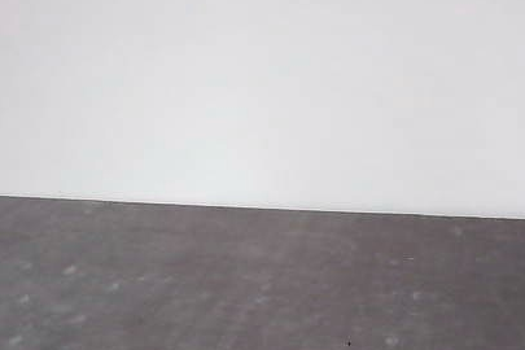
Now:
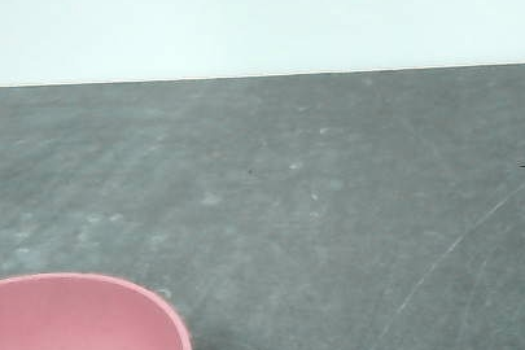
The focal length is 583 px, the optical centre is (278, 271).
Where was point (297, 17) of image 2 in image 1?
[391, 165]
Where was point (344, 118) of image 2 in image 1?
[434, 280]
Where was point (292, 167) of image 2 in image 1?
[387, 342]
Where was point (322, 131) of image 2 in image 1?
[413, 296]
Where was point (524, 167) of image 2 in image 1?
out of view
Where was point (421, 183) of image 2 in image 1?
out of view
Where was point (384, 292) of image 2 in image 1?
out of view
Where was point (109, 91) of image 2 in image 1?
[213, 217]
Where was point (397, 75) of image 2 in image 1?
[484, 225]
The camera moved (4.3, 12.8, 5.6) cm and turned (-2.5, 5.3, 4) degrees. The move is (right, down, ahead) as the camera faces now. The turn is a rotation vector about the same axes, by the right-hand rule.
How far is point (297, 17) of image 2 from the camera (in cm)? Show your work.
Match in image 1: (391, 165)
Lens distortion: small
Without the rotation = (391, 165) rotated by (2.5, -5.3, -4) degrees = (328, 134)
Shift in y = 134 - 17 = 117 px
Pixels from centre = 134 - 271 = -137 px
Depth = (focal length × move down - pixels from centre × move ahead) / shift = (583 × 12.8 - (-137) × 5.6) / 117 = (7462.4 - (-767.2)) / 117 = 8229.6 / 117 = 70.3 cm
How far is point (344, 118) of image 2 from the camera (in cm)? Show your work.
Match in image 1: (434, 280)
Lens distortion: small
Without the rotation = (434, 280) rotated by (2.5, -5.3, -4) degrees = (377, 246)
Shift in y = 246 - 118 = 128 px
Pixels from centre = 246 - 271 = -25 px
Depth = (focal length × move down - pixels from centre × move ahead) / shift = (583 × 12.8 - (-25) × 5.6) / 128 = (7462.4 - (-140)) / 128 = 7602.4 / 128 = 59.4 cm
